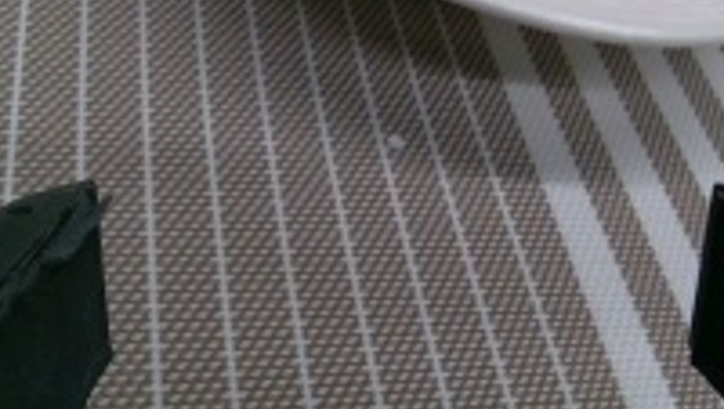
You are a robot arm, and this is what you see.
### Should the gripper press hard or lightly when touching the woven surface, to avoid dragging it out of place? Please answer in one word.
Lightly

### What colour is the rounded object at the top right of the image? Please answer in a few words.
White or off-white.

### How far back from the lens is the spot at pixel x=671, y=313 (cm)? A rough figure will do. Return JSON.
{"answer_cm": 17}

### Report the point-to-point distance between the spot at pixel x=88, y=34 and the grey striped placemat seen at x=327, y=294. I need it in cm. A rough figure will do. Return JSON.
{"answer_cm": 8}

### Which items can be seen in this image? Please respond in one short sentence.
The image shows a striped woven surface, a small pale speck, part of a smooth rounded object, and two dark gripper fingers.

